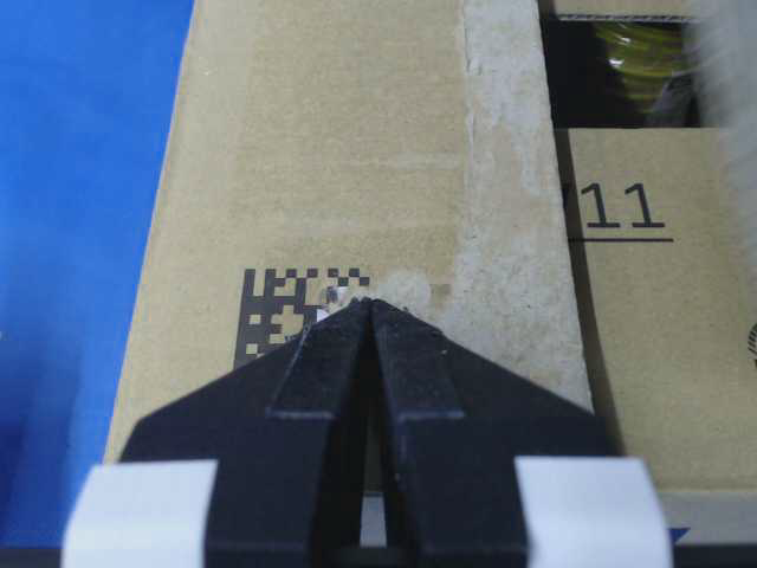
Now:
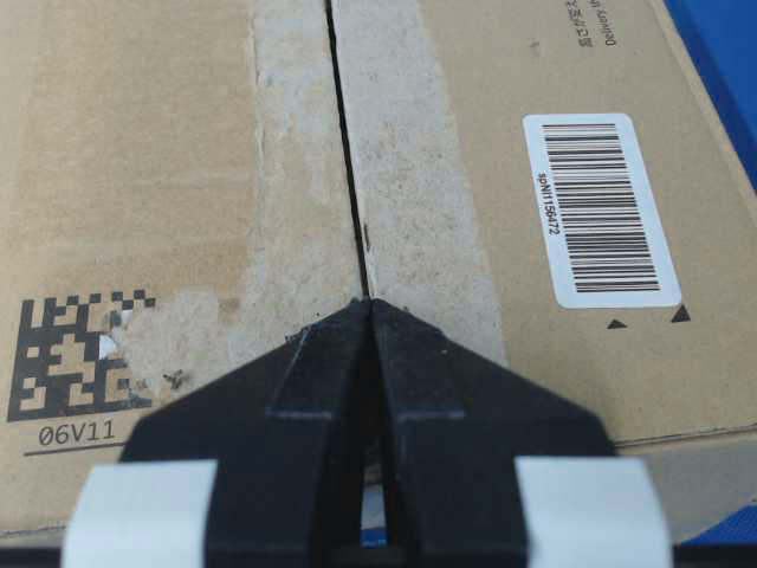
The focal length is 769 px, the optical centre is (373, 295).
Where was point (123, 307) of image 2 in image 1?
[339, 283]
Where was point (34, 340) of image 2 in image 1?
[256, 308]
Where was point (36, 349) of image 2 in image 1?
[257, 317]
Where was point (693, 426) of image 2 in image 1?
out of view
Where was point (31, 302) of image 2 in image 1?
[253, 271]
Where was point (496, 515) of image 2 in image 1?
on the gripper
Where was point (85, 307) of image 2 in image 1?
[303, 280]
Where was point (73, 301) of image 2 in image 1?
[292, 274]
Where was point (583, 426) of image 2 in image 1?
on the gripper
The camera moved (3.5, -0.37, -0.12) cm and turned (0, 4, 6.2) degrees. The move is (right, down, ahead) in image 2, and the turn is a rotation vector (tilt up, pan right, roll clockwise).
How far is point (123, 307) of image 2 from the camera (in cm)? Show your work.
Match in image 1: (339, 283)
Lens distortion: small
Without the rotation = (339, 283) rotated by (0, -4, -6.2) degrees = (284, 290)
Parallax in x = 284 − 123 = 161 px
Pixels from centre = 284 − 373 = -89 px
Depth = (focal length × move right − pixels from centre × move ahead) / parallax = (769 × 3.5 − (-89) × (-0.12)) / 161 = (2691.5 − 10.68) / 161 = 2680.82 / 161 = 16.7 cm
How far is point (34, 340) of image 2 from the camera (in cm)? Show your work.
Match in image 1: (256, 308)
Lens distortion: small
Without the rotation = (256, 308) rotated by (0, -4, -6.2) degrees = (203, 324)
Parallax in x = 203 − 34 = 169 px
Pixels from centre = 203 − 373 = -170 px
Depth = (focal length × move right − pixels from centre × move ahead) / parallax = (769 × 3.5 − (-170) × (-0.12)) / 169 = (2691.5 − 20.4) / 169 = 2671.1 / 169 = 15.8 cm
